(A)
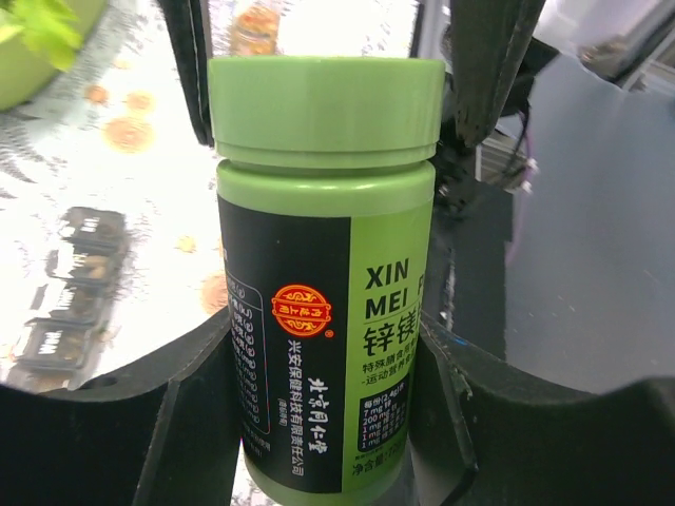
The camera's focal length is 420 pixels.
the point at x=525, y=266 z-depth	40.6cm
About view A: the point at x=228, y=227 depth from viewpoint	8.6cm
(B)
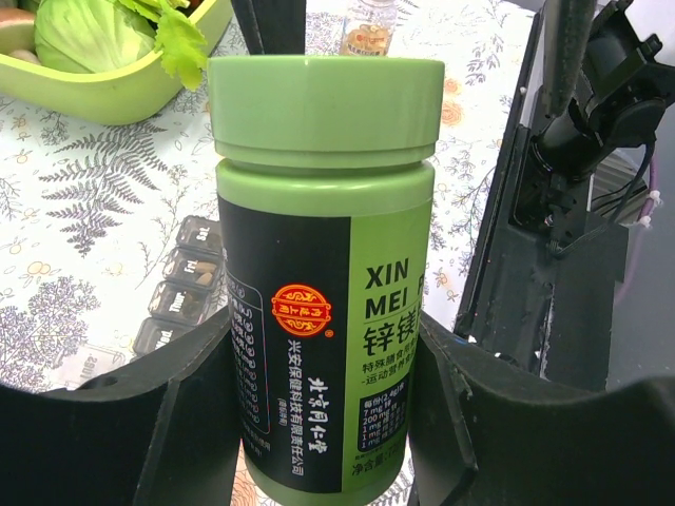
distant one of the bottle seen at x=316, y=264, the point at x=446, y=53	The point at x=446, y=53
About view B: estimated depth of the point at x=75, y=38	30.7cm
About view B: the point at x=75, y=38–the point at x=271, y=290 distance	33.4cm
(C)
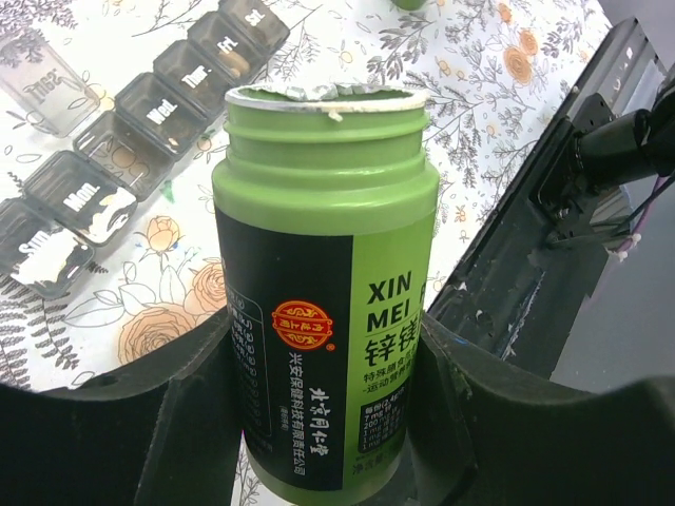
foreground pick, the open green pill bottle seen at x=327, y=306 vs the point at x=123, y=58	The open green pill bottle seen at x=327, y=306
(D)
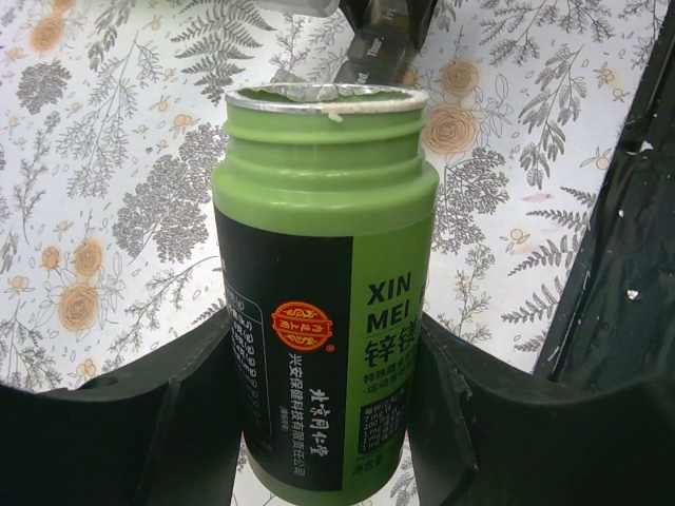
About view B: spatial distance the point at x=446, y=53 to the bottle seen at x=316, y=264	48.8cm
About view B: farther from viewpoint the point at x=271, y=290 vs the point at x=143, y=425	The point at x=271, y=290
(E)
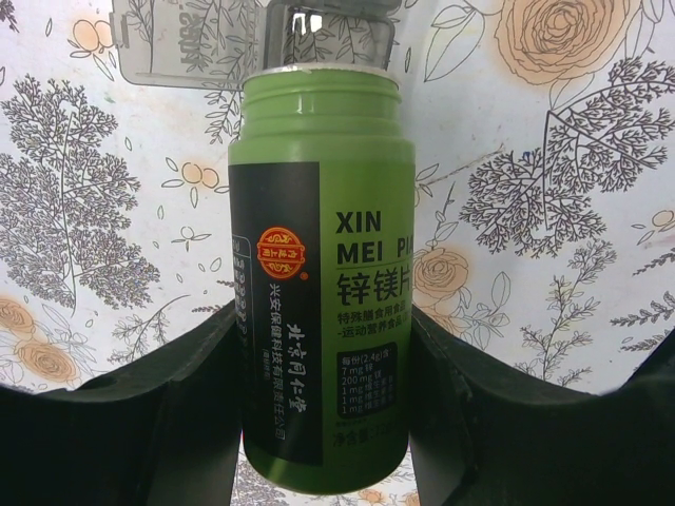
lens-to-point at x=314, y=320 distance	9.3cm
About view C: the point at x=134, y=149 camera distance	20.6cm
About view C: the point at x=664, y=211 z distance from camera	50.4cm
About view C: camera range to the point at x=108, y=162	20.8cm
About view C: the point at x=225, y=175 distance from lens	8.1cm
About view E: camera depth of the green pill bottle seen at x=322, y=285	9.2cm
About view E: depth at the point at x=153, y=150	17.3cm
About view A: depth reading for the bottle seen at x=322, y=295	8.0cm
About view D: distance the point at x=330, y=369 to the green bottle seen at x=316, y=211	3.5cm
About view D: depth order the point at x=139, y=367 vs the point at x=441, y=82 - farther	The point at x=441, y=82
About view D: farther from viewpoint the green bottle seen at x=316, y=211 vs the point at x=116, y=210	The point at x=116, y=210
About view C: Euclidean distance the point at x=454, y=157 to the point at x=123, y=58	24.1cm
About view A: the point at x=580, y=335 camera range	38.5cm
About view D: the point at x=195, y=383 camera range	8.4cm
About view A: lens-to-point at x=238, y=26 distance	40.3cm
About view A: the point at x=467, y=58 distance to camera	11.8cm
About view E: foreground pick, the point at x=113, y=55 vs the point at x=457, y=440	The point at x=457, y=440
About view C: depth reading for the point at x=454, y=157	33.3cm
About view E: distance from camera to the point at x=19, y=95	16.7cm
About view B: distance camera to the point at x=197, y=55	33.2cm
